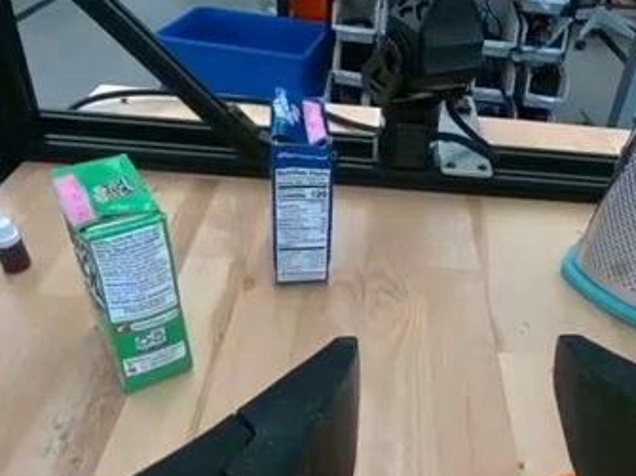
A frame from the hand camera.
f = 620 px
need to line the fingers up with the blue box @ [302, 150], which way, left or right? Answer: Left
Along the approach direction, how far must the gripper still advance to reach the blue box @ [302, 150]? Answer: Around 30.3 centimeters
sideways move needed to align with the small bottle @ [2, 232]? Answer: 28.7 centimeters to the left
